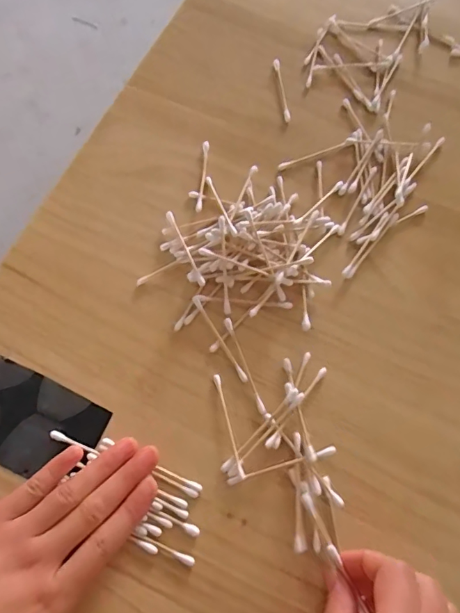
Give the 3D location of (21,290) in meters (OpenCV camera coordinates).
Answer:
(-0.150, -0.011, 0.328)

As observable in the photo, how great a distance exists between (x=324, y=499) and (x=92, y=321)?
0.192 meters

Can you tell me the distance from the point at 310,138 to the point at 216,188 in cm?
9.4

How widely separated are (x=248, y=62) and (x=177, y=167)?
12.8 cm

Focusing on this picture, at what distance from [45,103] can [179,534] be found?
3.272ft

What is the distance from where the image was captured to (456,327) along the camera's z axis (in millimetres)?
349

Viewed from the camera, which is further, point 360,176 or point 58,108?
point 58,108

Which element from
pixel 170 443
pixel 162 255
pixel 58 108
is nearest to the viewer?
pixel 170 443

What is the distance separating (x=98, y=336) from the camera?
321 millimetres

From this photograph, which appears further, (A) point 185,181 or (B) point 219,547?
(A) point 185,181

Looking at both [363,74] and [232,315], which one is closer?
[232,315]

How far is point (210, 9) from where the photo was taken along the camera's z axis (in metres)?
0.436

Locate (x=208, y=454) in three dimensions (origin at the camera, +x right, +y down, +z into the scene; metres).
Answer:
(-0.014, 0.096, 0.299)

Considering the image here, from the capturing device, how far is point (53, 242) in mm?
340

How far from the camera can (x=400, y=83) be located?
1.399 feet

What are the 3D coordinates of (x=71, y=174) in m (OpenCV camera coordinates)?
(-0.127, -0.105, 0.368)

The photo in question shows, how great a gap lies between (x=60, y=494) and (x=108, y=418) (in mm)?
54

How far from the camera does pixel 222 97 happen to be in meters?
0.400

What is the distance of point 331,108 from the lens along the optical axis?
16.23 inches

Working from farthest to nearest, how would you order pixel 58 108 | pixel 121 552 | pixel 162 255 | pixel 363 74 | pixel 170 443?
1. pixel 58 108
2. pixel 363 74
3. pixel 162 255
4. pixel 170 443
5. pixel 121 552

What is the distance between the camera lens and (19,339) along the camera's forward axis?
12.46 inches

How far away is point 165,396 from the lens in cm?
31.1

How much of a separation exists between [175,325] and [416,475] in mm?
186
